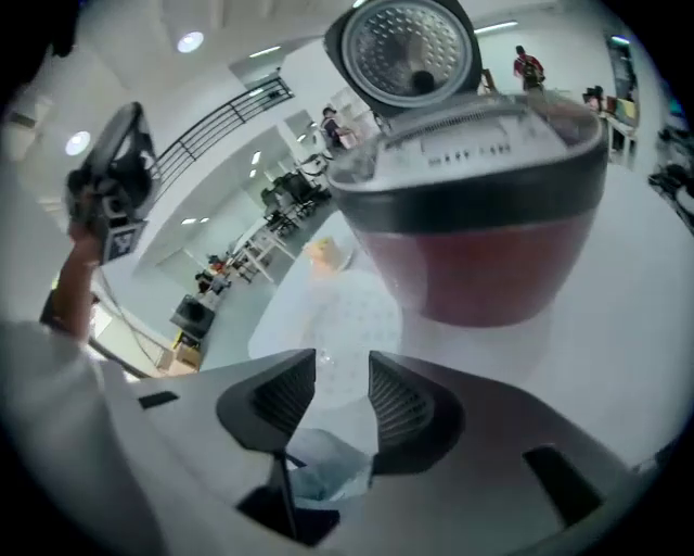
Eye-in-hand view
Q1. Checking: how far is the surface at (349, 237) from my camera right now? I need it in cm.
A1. About 50.8 centimeters

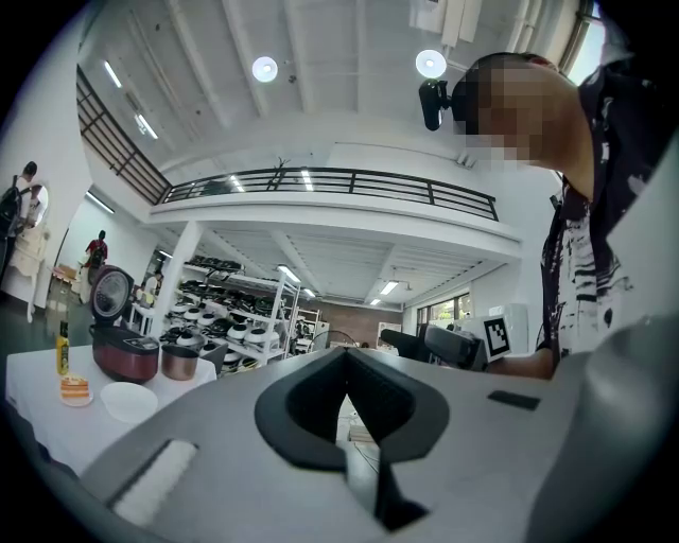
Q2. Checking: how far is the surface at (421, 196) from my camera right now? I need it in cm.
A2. About 239.4 centimeters

